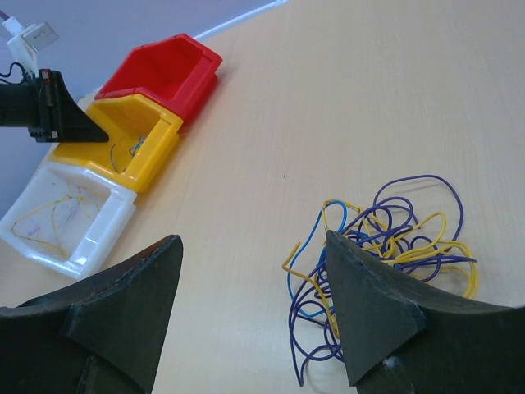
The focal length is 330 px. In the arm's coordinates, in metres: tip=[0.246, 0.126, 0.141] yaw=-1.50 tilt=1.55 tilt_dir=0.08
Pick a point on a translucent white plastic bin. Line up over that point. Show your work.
Translucent white plastic bin: at (108, 226)
Going straight down, the gripper lands at: (341, 317)
Error right in the picture ~ -0.256 m
Error up in the picture ~ 0.141 m
Picture right, in the arm's axes = (cos(yaw), sin(yaw)) = (cos(-1.50), sin(-1.50)) = (0.071, -0.997)
Picture up, in the arm's axes = (-sin(yaw), cos(yaw)) = (0.997, 0.071)
Move = error right * picture right + error up * picture up = -0.256 * (0.071, -0.997) + 0.141 * (0.997, 0.071) = (0.122, 0.265) m
New position = tip + move = (0.246, 0.126) + (0.122, 0.265) = (0.368, 0.391) m
Distance to move = sqrt(0.122**2 + 0.265**2) = 0.292 m
Lined up to begin with (within 0.02 m)? 0.292 >= 0.02, so no
